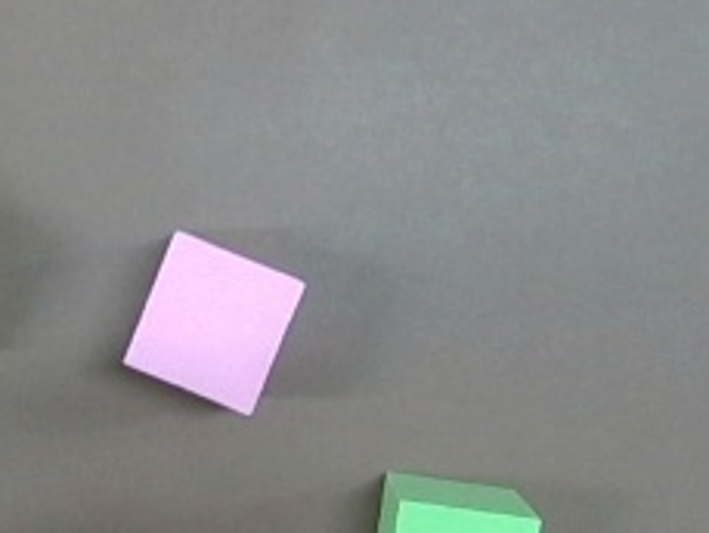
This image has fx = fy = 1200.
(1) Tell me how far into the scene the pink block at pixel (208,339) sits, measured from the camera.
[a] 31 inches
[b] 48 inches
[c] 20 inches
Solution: c
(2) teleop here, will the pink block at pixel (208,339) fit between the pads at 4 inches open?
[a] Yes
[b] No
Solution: a
